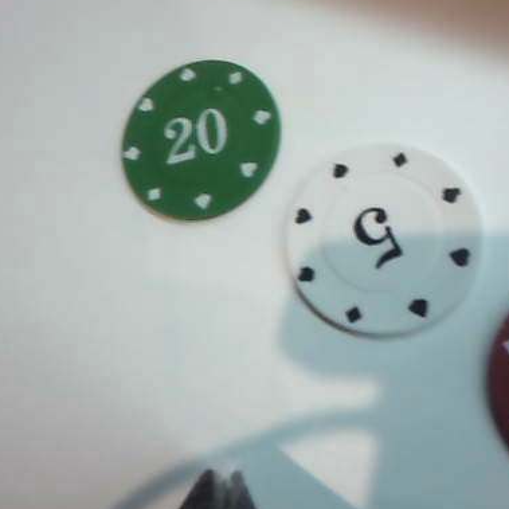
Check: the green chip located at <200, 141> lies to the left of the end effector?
yes
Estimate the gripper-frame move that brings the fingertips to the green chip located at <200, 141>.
left 0.4 in, up 1.1 in, forward 2.7 in
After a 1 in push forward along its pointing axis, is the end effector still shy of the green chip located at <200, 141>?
yes
